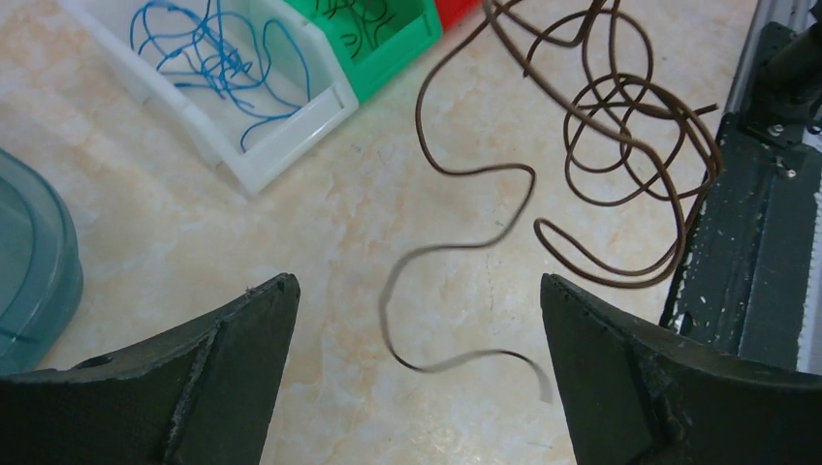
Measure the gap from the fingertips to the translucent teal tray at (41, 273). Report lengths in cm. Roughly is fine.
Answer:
Roughly 21 centimetres
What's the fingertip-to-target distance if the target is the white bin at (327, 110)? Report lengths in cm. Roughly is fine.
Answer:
Roughly 24 centimetres
